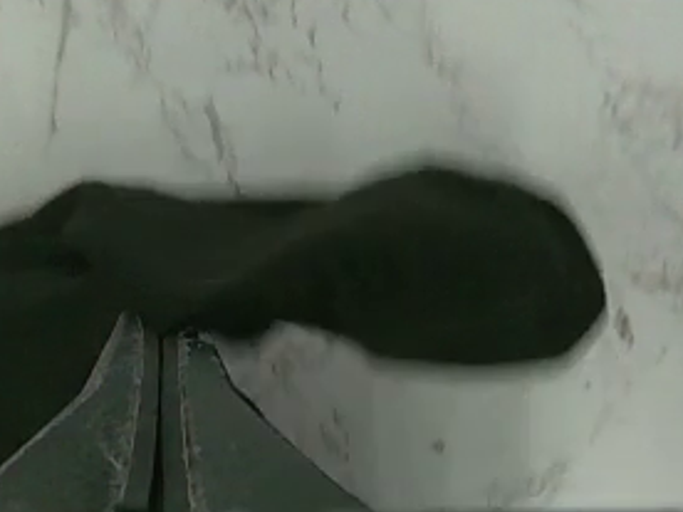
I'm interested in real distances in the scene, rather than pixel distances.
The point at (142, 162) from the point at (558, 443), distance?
7.9 in
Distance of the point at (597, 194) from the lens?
15.2 in
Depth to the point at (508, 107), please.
15.6 in
